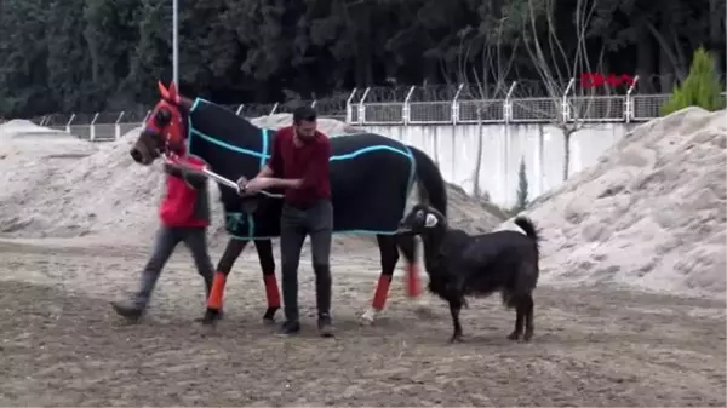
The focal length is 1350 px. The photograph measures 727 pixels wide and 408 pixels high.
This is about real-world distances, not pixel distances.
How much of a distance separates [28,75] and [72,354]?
194ft

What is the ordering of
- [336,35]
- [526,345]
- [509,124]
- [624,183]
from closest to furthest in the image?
1. [526,345]
2. [624,183]
3. [509,124]
4. [336,35]

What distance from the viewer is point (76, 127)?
168ft

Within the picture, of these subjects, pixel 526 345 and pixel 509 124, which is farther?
pixel 509 124

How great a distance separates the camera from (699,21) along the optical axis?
1420 inches

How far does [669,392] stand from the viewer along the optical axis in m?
8.20

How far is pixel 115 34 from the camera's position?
56.9 m

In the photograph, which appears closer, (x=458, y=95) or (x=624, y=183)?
(x=624, y=183)

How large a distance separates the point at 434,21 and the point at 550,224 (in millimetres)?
25804

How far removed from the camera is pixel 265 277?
11.4 meters

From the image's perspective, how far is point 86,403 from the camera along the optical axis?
319 inches

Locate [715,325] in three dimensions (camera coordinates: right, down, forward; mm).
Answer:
(3091, 1064, 11867)

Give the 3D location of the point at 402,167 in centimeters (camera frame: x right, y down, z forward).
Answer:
(34, -32, 1171)

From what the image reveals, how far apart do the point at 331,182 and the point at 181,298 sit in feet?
8.56

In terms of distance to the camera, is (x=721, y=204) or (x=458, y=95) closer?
(x=721, y=204)

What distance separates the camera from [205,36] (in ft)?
173

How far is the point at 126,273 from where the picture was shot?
1589 cm

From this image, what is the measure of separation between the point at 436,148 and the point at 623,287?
21.3 meters

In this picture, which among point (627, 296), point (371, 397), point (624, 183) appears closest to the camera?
point (371, 397)

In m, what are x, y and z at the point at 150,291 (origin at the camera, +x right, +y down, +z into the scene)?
(-1.75, 0.72, 11.11)

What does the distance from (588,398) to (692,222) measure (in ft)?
28.1

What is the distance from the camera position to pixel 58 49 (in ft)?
203

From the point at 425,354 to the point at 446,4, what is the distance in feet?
113
